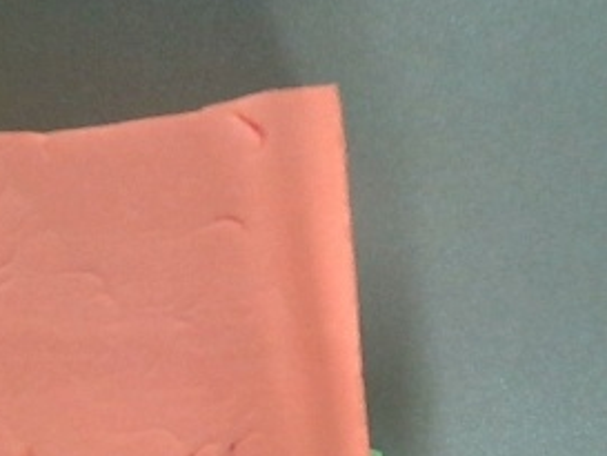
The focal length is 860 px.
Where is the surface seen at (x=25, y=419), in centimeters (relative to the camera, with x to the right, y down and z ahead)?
(-3.9, 2.7, 11.7)

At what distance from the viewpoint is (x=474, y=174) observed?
0.180m

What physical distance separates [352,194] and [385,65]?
0.088ft

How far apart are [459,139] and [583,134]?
25 millimetres

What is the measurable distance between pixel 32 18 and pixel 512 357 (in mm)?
121

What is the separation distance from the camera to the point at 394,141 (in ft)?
0.592

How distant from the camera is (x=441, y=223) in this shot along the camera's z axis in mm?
180

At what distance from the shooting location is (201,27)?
0.595 feet

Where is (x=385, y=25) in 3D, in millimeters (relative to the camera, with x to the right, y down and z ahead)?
(16, -40, 181)

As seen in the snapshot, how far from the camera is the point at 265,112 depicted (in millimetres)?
118

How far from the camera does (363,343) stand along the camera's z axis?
7.04 inches

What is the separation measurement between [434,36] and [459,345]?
6.3 centimetres

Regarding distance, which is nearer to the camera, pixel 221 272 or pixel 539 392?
pixel 221 272

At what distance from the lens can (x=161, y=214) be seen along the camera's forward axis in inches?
4.64

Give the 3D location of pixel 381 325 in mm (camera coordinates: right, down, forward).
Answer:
(16, 21, 179)

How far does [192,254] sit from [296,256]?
0.047 ft

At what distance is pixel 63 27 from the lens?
0.596ft

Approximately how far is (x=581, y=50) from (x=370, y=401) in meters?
0.083

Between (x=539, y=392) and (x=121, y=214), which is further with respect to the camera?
(x=539, y=392)

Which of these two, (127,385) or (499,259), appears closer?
(127,385)

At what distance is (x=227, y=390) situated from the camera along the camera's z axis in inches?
4.59
